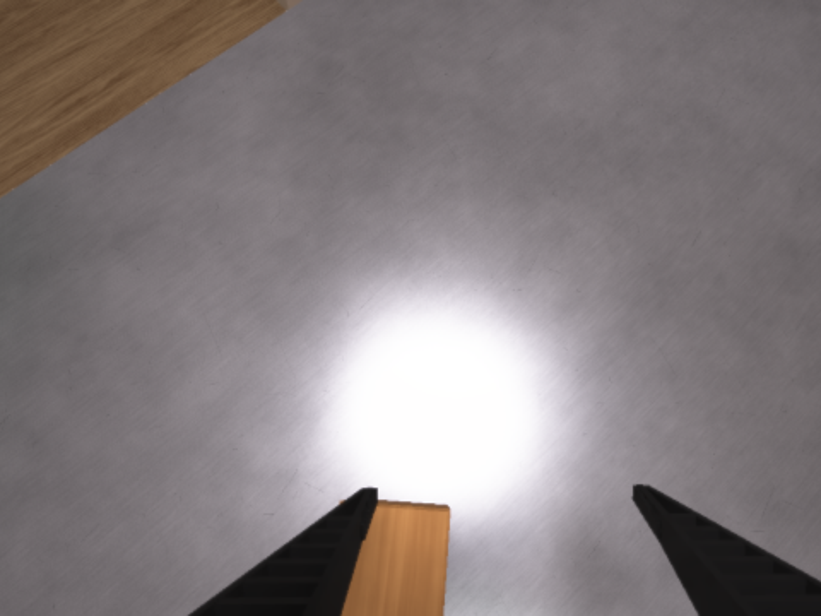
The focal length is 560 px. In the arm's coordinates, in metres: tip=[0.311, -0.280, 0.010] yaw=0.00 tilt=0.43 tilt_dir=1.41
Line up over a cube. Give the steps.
Cube: pixel (402, 562)
Going straight down, the gripper lands at: (477, 488)
Error right in the image ~ -0.034 m
Error up in the image ~ -0.026 m
Image right, in the arm's axes = (cos(yaw), sin(yaw)) = (cos(0.00), sin(0.00)) = (1.000, 0.000)
Image up, in the arm's axes = (-sin(yaw), cos(yaw)) = (0.000, 1.000)
Move = error right * image right + error up * image up = -0.034 * (1.000, 0.000) + (-0.026) * (0.000, 1.000) = (-0.034, -0.026) m
New position = tip + move = (0.311, -0.280) + (-0.034, -0.026) = (0.277, -0.306) m
Length of the move = sqrt((-0.034)**2 + (-0.026)**2) = 0.043 m
Lined up before moving (within 0.02 m)? 0.043 >= 0.02, so no
